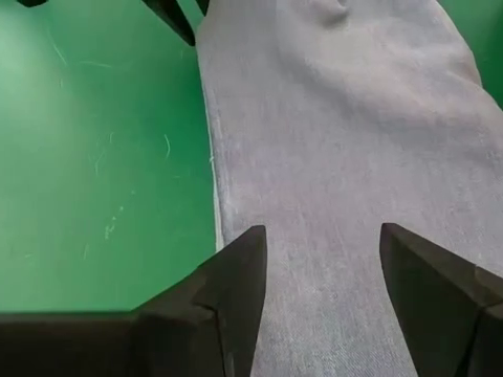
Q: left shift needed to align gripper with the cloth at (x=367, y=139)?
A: Nope.
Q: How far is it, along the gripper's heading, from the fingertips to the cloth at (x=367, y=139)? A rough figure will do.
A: Roughly 0.13 m.
